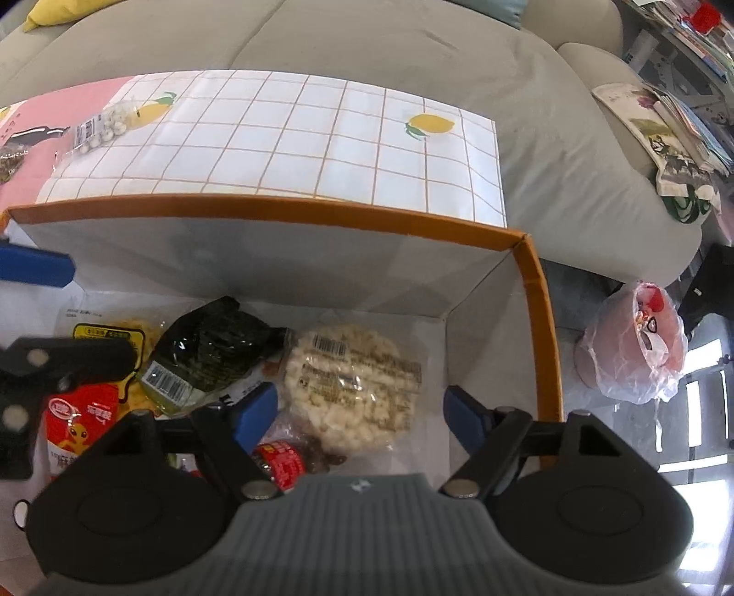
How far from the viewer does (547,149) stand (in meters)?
0.436

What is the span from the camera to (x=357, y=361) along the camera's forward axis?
18.8cm

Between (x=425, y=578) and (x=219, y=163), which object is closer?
(x=425, y=578)

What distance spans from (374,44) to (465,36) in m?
0.205

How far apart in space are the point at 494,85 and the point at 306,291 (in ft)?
1.464

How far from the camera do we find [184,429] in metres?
0.080

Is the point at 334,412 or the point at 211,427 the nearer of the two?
the point at 211,427

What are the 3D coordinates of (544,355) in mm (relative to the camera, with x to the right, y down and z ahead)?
(78, 20, 133)

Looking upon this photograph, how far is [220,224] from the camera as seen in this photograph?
0.145 metres

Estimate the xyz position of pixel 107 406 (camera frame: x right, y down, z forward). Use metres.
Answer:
(-0.150, 0.058, 0.154)

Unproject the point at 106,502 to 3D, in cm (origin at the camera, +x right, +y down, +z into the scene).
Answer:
(-4.8, 3.6, 4.2)

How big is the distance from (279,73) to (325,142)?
0.155 meters

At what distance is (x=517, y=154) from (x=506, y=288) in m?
0.396

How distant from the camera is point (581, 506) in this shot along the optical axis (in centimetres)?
4.5

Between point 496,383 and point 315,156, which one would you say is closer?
point 496,383

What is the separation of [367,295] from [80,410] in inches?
7.78

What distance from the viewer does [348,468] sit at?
0.195 meters

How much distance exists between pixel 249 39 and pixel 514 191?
1.660 ft

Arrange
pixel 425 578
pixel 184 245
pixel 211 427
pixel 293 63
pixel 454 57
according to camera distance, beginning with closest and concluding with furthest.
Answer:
1. pixel 425 578
2. pixel 211 427
3. pixel 184 245
4. pixel 293 63
5. pixel 454 57

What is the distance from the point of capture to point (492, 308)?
17.5 cm

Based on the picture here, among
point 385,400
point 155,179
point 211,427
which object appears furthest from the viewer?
point 155,179

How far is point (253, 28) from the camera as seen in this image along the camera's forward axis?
41.9cm

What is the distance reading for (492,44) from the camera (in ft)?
1.526
